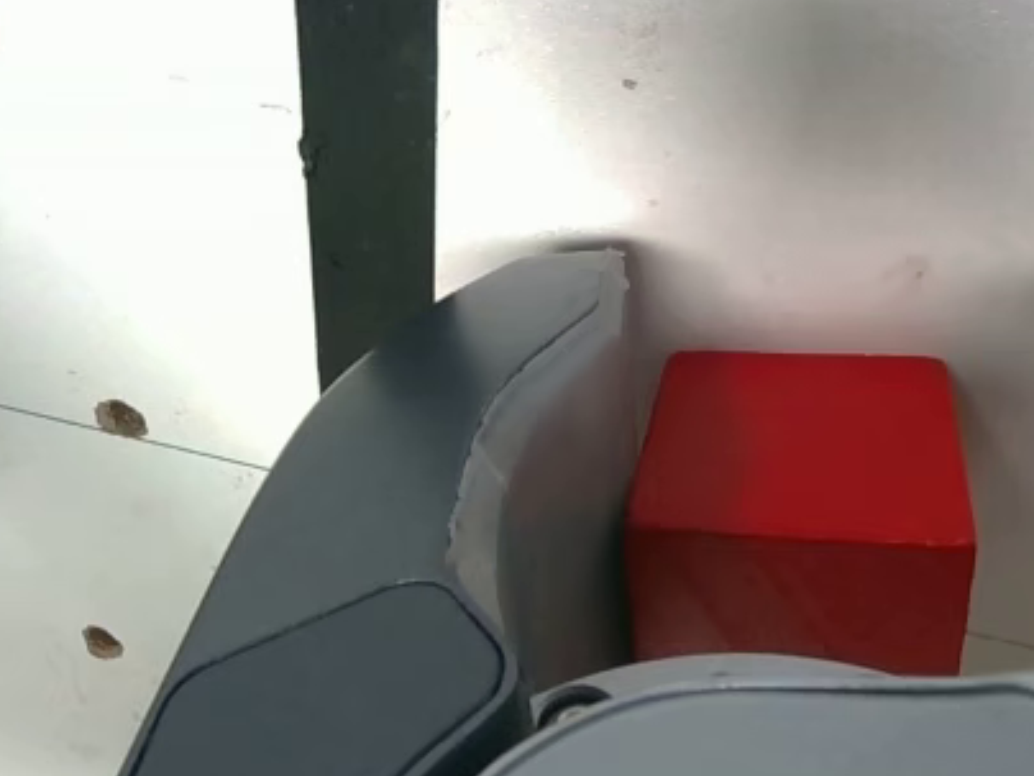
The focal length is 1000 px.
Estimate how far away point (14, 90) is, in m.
0.15
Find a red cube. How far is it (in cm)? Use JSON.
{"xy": [799, 518], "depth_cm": 11.7}
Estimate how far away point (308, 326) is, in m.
0.16
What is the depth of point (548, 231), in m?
0.14
